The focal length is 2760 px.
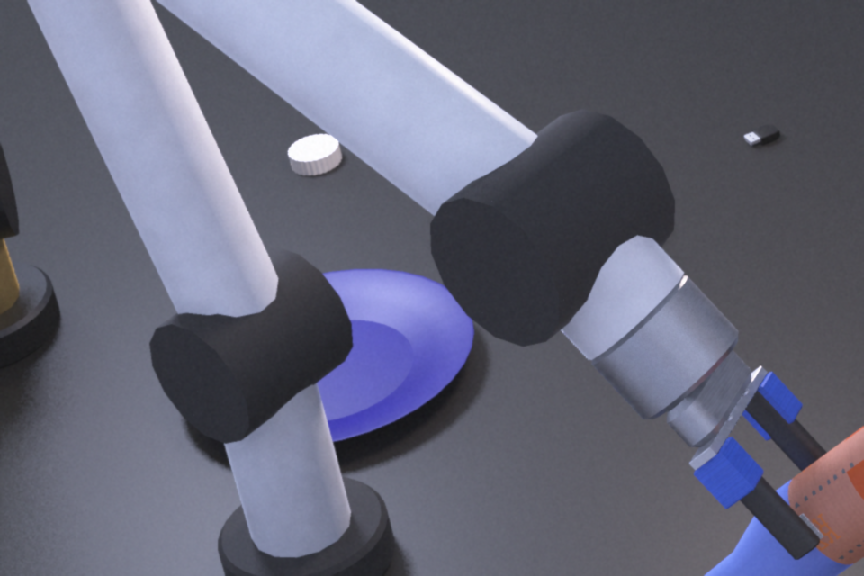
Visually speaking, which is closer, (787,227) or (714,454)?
(714,454)

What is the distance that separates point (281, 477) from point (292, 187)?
598 millimetres

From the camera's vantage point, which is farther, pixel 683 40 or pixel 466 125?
pixel 683 40

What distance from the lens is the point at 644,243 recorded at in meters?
1.563

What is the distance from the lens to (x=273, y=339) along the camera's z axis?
1.883 m

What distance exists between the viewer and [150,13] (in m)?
1.835

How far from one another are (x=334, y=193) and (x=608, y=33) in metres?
0.337

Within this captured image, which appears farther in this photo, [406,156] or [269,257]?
[269,257]

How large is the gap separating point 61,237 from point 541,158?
1031 millimetres

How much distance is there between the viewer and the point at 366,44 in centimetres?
161.8

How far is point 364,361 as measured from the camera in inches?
87.99

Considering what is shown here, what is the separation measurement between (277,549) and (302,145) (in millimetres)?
633

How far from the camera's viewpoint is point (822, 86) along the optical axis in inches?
97.26

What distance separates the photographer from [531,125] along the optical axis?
2.512 m

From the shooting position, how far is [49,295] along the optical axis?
2.361 meters

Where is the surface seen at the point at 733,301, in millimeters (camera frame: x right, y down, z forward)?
(241, 11, 2212)

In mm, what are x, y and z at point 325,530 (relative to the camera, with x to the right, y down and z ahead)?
(-76, 174, 1981)
